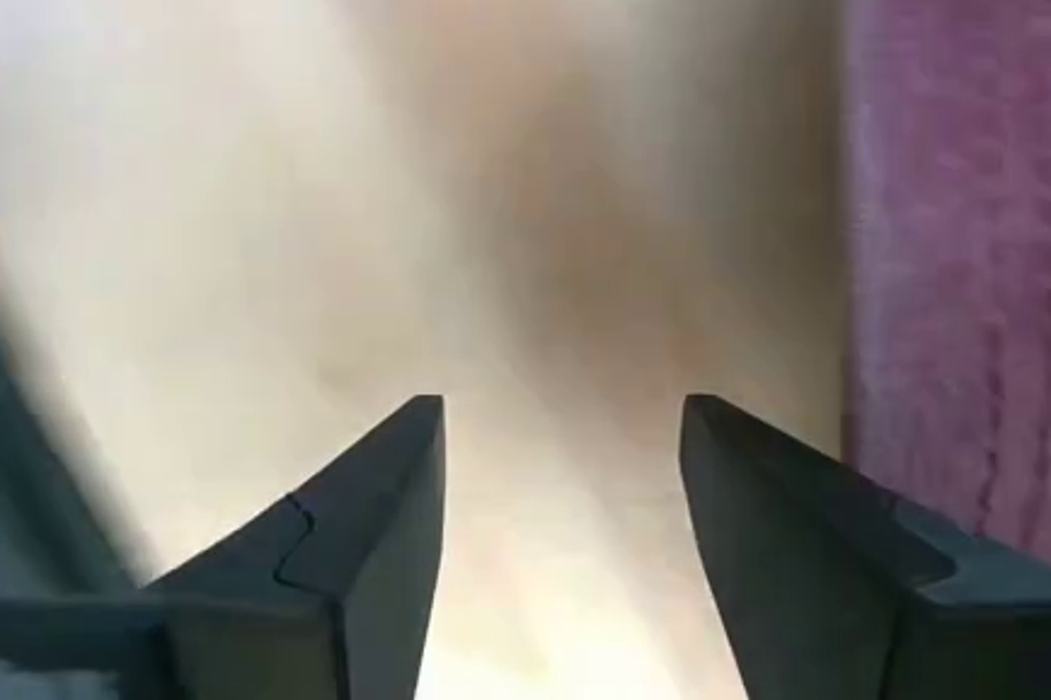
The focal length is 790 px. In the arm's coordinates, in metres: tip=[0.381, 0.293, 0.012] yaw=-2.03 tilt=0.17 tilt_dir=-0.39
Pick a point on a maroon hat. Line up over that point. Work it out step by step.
Maroon hat: pixel (1047, 187)
Going straight down, the gripper lands at: (573, 407)
Gap right in the picture ≈ 0.059 m
Gap up in the picture ≈ 0.035 m
Picture right, in the arm's axes = (cos(yaw), sin(yaw)) = (cos(-2.03), sin(-2.03)) = (-0.443, -0.896)
Picture up, in the arm's axes = (-sin(yaw), cos(yaw)) = (0.896, -0.443)
Move = gap right · picture right + gap up · picture up = 0.059 · (-0.443, -0.896) + 0.035 · (0.896, -0.443) = (0.005, -0.068) m
Goal = tip + move = (0.381, 0.293) + (0.005, -0.068) = (0.386, 0.225) m
Distance to move = √(0.005² + (-0.068)²) = 0.068 m
Lined up to begin with (within 0.02 m)? 0.068 ≥ 0.02, so no
